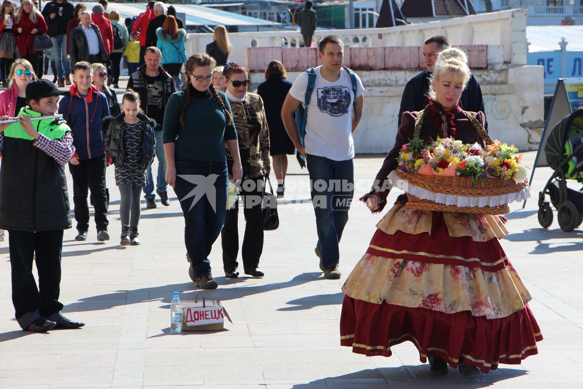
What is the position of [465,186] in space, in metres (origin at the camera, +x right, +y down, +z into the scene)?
(0.91, -0.04, 7.73)

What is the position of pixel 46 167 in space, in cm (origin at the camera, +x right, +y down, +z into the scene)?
(-157, -17, 943)

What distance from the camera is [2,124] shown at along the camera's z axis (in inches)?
358

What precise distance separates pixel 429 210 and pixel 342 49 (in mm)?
4646

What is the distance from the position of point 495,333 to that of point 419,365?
91 centimetres

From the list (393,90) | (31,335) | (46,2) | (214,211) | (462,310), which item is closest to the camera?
(462,310)

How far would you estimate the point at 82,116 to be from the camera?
15.4 meters

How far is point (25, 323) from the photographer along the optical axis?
30.8 ft

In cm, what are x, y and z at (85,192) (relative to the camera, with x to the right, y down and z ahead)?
(-219, -2, 1562)

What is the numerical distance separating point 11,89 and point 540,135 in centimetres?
1945

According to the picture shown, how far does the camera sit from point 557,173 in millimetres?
16781

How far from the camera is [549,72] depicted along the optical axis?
52.4m

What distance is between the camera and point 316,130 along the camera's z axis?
1250cm

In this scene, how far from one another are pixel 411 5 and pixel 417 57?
97.9 ft

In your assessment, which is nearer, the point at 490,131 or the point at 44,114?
the point at 44,114

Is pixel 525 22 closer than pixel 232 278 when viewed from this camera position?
No

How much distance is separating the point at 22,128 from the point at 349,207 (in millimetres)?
4204

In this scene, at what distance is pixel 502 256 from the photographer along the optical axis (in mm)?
8000

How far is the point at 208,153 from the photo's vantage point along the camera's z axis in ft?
37.5

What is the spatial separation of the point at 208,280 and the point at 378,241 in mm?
3763

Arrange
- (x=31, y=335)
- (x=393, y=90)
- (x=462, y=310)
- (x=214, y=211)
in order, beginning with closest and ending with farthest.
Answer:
(x=462, y=310), (x=31, y=335), (x=214, y=211), (x=393, y=90)

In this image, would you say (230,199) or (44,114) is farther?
(230,199)

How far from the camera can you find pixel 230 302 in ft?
36.1
